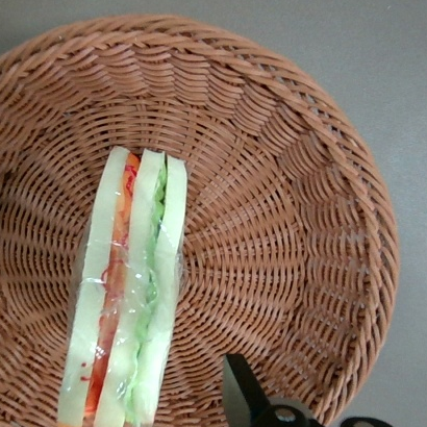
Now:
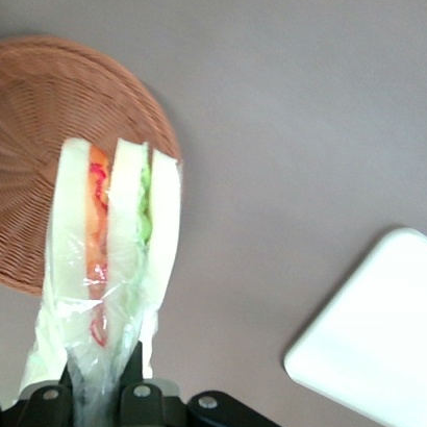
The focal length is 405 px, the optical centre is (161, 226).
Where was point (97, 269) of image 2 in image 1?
moved
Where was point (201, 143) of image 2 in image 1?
[403, 222]
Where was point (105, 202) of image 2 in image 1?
moved
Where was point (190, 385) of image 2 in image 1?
out of view
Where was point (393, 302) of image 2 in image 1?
out of view
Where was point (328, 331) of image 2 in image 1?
out of view
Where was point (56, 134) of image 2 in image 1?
hidden
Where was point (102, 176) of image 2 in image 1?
moved
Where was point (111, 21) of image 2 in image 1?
[266, 3]
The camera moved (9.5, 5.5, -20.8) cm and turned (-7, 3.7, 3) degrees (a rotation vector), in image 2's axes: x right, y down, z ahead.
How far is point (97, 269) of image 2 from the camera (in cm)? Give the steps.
In image 1: it moved, so can't triangulate
Depth ≈ 13.6 cm
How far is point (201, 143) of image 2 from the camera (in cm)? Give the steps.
In image 1: (403, 222)
Lens distortion: small
Without the rotation = (403, 222) rotated by (7, -3.7, -3) degrees = (369, 162)
Disparity in x = 369 − 201 = 168 px
Pixels from centre = 369 − 161 = 208 px
Depth = (focal length × move right − pixels from centre × move ahead) ÷ disparity = (405 × 9.5 − 208 × (-20.8)) ÷ 168 = (3847.5 − (-4326.4)) ÷ 168 = 8173.9 ÷ 168 = 48.7 cm
